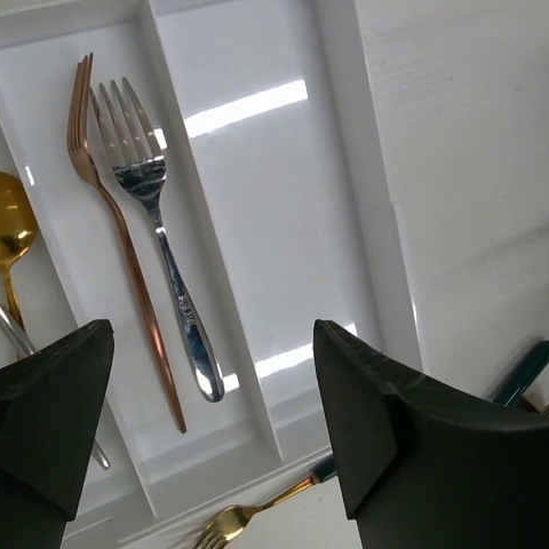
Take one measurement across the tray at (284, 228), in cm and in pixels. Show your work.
True span ≈ 21.5 cm
Edges: (18, 292), (375, 126)
Span in the image = sqrt((375 - 18)^2 + (292 - 126)^2) = 394 px
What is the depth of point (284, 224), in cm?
27.3
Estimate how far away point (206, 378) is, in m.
0.274
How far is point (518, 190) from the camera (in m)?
0.325
